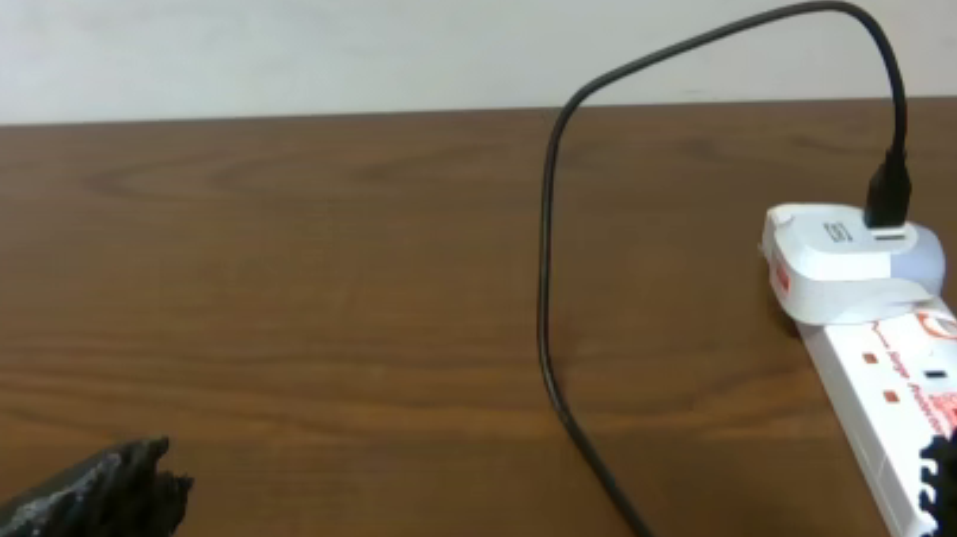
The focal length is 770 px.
Operator: you're the gripper. is the white adapter at pixel (x=910, y=381) less than 13cm from your fingertips?
Robot: no
Operator: Distance the end effector must still advance to come level with the white plug at pixel (x=853, y=274), in centimetres?
Robot: about 21.5cm
Operator: Exercise: find the lateral displacement from the fingertips to the white plug at pixel (x=853, y=274). I need it in centimetres.
Robot: right: 13.4cm
